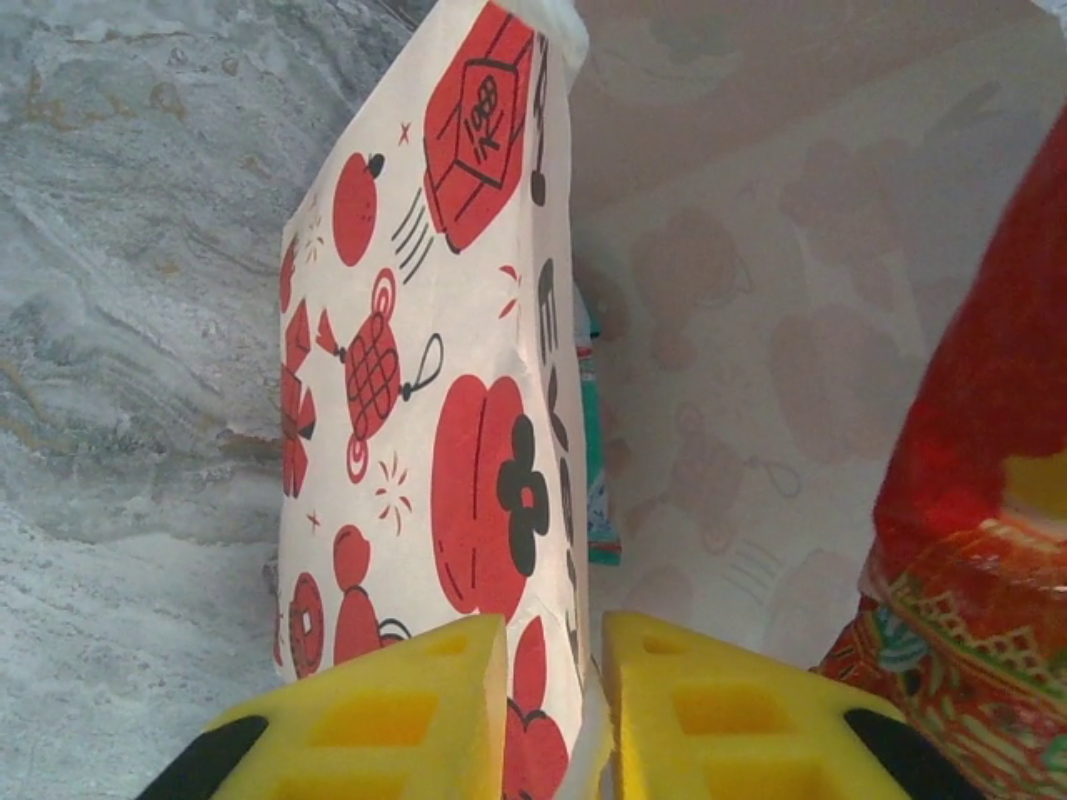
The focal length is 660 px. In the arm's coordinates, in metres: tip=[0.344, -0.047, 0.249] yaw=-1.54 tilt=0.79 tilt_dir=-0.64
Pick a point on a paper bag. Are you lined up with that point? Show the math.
Paper bag: pixel (435, 509)
Going straight down, the gripper lands at: (527, 638)
Offset right in the image ≈ 0.005 m (measured parallel to the ground, though from here the point appears left of the landing spot)
Offset up in the image ≈ 0.019 m
Image right, in the arm's axes = (cos(yaw), sin(yaw)) = (cos(-1.54), sin(-1.54)) = (0.031, -1.000)
Image up, in the arm's axes = (-sin(yaw), cos(yaw)) = (1.000, 0.031)
Move = offset right × image right + offset up × image up = 0.005 × (0.031, -1.000) + 0.019 × (1.000, 0.031) = (0.019, -0.004) m
New position = tip + move = (0.344, -0.047) + (0.019, -0.004) = (0.363, -0.051) m
Distance to move = √(0.019² + (-0.004)²) = 0.019 m
Lined up (within 0.02 m)? 0.019 < 0.02, so yes
